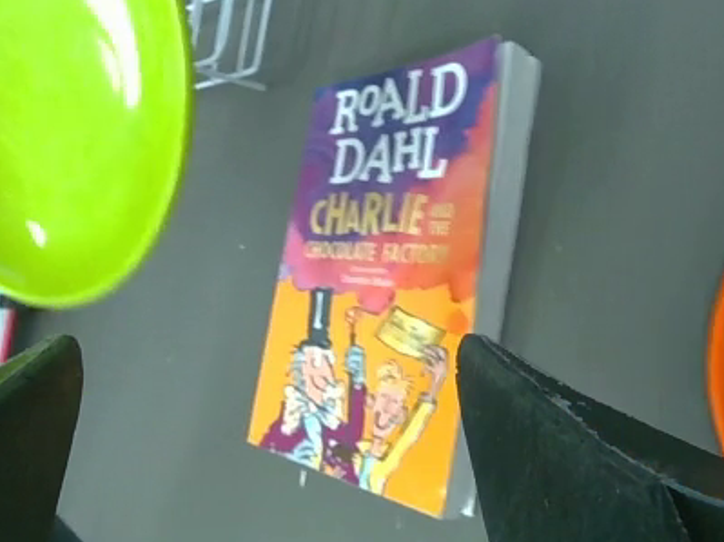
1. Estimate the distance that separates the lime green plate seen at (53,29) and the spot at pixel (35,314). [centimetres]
It's about 43.8 cm.
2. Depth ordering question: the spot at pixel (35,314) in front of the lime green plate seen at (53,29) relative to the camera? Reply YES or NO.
NO.
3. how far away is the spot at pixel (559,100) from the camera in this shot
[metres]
0.305 m, roughly.
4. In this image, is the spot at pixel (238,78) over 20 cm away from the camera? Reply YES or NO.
YES.
